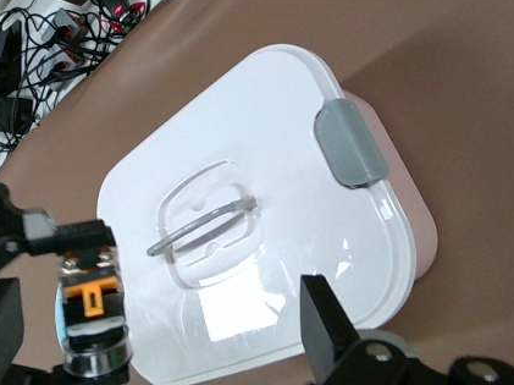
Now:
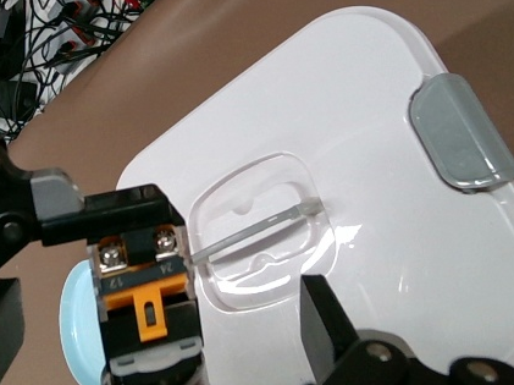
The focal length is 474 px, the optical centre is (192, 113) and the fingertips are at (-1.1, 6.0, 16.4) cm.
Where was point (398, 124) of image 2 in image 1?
[307, 137]
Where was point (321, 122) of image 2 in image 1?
[255, 136]
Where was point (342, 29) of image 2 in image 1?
[269, 63]
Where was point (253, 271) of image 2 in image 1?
[206, 256]
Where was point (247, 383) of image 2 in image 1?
[202, 343]
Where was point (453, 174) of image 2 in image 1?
[342, 175]
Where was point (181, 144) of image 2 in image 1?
[150, 155]
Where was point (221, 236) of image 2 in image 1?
[182, 229]
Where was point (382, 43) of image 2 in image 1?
[296, 74]
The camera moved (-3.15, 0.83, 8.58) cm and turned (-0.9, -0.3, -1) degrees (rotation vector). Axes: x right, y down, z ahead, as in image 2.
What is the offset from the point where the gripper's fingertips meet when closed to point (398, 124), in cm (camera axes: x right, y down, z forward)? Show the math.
Match in image 1: (307, 137)
Lens distortion: small
Corrected for the turn = (307, 137) rotated by (0.9, 0.3, 1) degrees = (309, 132)
Disparity in x = 309 - 398 = -89 px
Pixels from centre = 309 - 192 = 117 px
Depth = (focal length · move right - pixels from centre · move ahead) / disparity = (474 · (-3.15) - 117 · 8.58) / (-89) = (-1493.1 - 1003.86) / (-89) = -2496.96 / (-89) = 28.1 cm
Right of the camera = (x - centre x) · depth / focal length = (398 - 192) · 28.1 / 474 = 12.2 cm
Down from the camera = (y - centre y) · depth / focal length = (124 - 113) · 28.1 / 474 = 0.7 cm
From the fingertips = (right, down, depth) - fingertips = (12.2, 0.7, 28.1) - (-1.1, 6.0, 16.4) = (13.3, -5.3, 11.7) cm
Would closing now pinch that exact spot? no
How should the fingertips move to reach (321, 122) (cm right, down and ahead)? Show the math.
Match in image 1: (255, 136)
Lens distortion: small
Corrected for the turn = (255, 136) rotated by (0.9, 0.3, 1) degrees = (257, 130)
Disparity in x = 257 - 321 = -64 px
Pixels from centre = 257 - 192 = 65 px
Depth = (focal length · move right - pixels from centre · move ahead) / disparity = (474 · (-3.15) - 65 · 8.58) / (-64) = (-1493.1 - 557.7) / (-64) = -2050.8 / (-64) = 32.0 cm
Right of the camera = (x - centre x) · depth / focal length = (321 - 192) · 32.0 / 474 = 8.7 cm
Down from the camera = (y - centre y) · depth / focal length = (122 - 113) · 32.0 / 474 = 0.6 cm
From the fingertips = (right, down, depth) - fingertips = (8.7, 0.6, 32.0) - (-1.1, 6.0, 16.4) = (9.8, -5.4, 15.6) cm
Would closing now pinch that exact spot? no
